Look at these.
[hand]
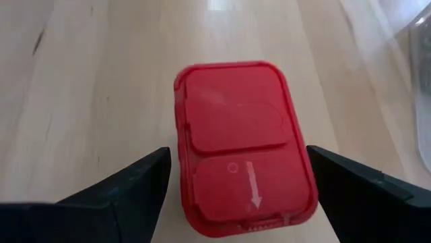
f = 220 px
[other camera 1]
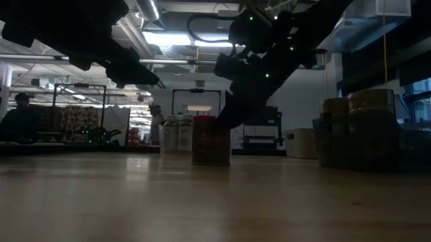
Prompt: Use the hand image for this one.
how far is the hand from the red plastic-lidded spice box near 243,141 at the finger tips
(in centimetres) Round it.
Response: Close to 4 centimetres.

